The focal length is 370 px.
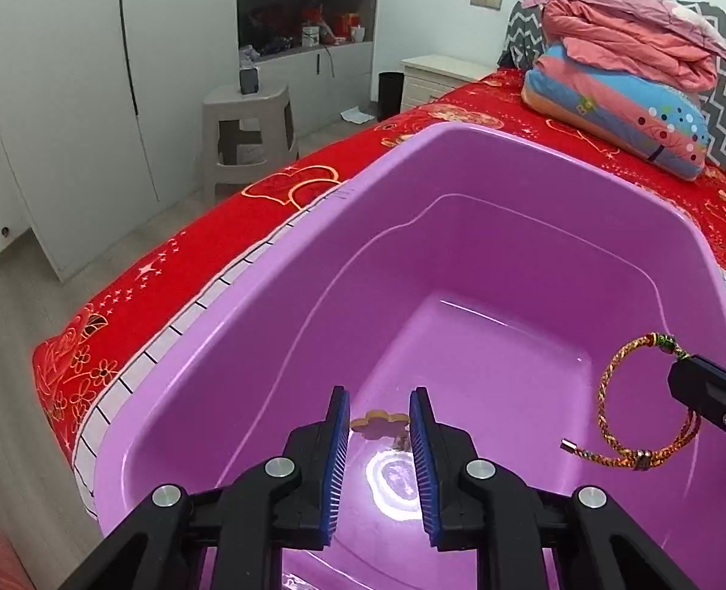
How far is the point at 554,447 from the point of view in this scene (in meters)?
0.275

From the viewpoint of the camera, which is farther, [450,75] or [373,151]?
[450,75]

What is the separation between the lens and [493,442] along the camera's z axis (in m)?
0.281

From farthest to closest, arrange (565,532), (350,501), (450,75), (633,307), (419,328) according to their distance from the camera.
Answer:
(450,75), (419,328), (633,307), (350,501), (565,532)

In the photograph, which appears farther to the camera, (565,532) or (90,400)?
(90,400)

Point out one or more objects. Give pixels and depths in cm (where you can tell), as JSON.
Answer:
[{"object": "grey stool", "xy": [246, 137], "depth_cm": 132.6}, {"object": "purple plastic tub", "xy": [500, 155], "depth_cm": 28.2}, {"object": "braided orange-yellow bracelet", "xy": [621, 415]}, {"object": "small yellow flower charm", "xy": [377, 424], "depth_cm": 29.1}]

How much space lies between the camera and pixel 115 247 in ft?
4.037

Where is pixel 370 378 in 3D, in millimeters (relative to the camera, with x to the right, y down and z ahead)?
(6, 72, 314)

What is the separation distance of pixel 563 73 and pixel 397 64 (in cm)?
143.9

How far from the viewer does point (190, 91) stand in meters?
1.183

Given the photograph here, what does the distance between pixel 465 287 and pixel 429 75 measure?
1552mm

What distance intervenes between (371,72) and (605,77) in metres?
1.660

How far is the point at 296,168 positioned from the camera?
1.933 ft

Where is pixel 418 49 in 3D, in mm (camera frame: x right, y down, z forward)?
(311, -1451, 1817)

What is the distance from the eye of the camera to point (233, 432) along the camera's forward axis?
15.0 centimetres

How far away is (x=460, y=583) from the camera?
0.662 feet

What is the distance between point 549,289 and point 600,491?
0.298 m

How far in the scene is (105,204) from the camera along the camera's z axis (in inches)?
44.17
